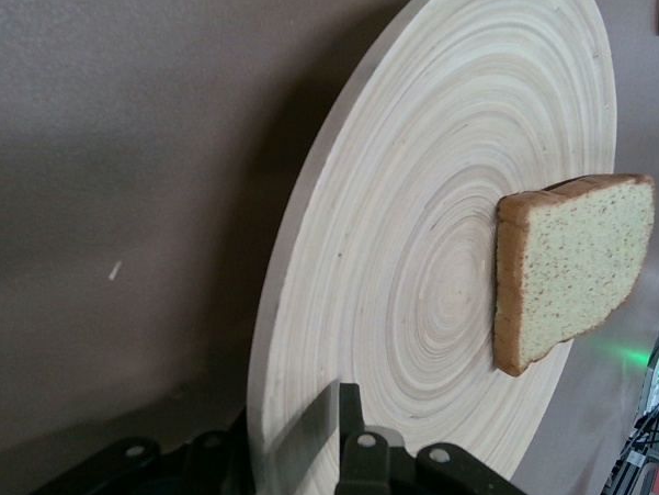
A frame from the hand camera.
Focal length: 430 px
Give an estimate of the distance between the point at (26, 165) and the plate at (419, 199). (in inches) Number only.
5.1
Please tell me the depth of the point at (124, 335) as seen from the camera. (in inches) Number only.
4.8
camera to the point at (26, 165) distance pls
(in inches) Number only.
3.9
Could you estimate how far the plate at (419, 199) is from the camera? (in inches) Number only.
6.8
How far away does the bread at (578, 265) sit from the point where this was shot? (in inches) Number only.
10.4
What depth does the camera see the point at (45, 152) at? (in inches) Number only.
3.9
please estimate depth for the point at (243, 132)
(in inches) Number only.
5.3
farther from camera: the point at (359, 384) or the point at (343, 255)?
point at (359, 384)
